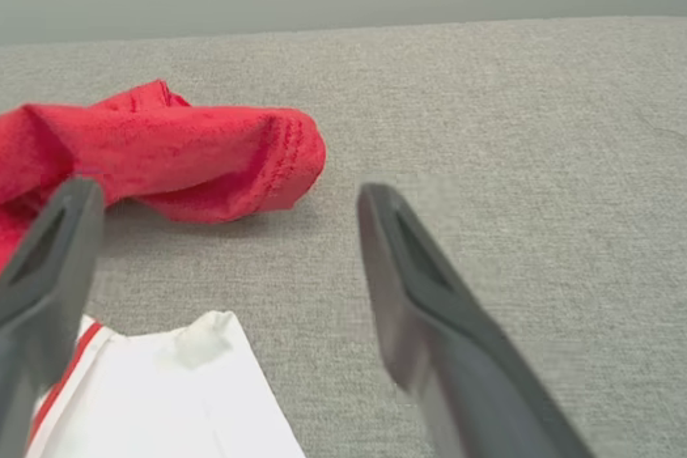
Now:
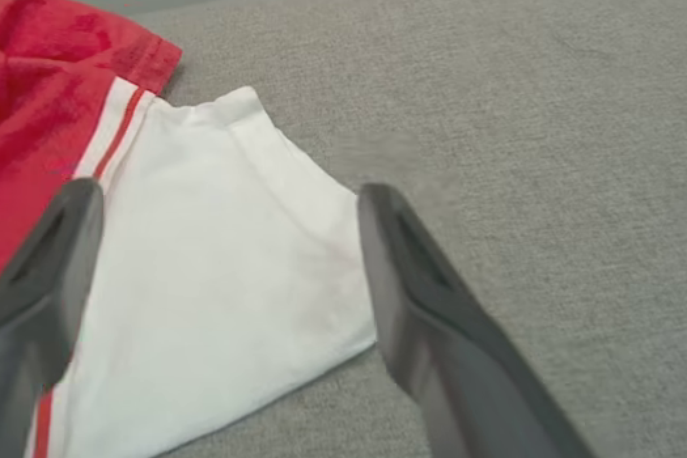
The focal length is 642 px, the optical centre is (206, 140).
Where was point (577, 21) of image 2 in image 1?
[658, 101]
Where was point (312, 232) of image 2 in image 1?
hidden
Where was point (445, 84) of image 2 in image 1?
[532, 143]
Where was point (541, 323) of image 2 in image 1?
[603, 363]
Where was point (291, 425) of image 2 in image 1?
[385, 414]
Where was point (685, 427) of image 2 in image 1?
out of view
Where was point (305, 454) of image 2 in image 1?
[396, 439]
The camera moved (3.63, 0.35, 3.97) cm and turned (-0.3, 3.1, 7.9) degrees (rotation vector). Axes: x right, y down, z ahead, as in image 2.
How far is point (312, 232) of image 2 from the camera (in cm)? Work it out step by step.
Match in image 1: hidden, so can't triangulate
Depth: about 22.0 cm
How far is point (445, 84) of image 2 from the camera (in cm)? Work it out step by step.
Match in image 1: (532, 143)
Lens distortion: small
Without the rotation = (532, 143) rotated by (0.3, -3.1, -7.9) degrees = (487, 98)
Disparity in x = 487 - 445 = 42 px
Pixels from centre = 487 - 206 = 281 px
Depth = (focal length * move right - pixels from centre * move ahead) / disparity = (642 * 3.63 - 281 * 3.97) / 42 = (2330.46 - 1115.57) / 42 = 1214.89 / 42 = 28.9 cm
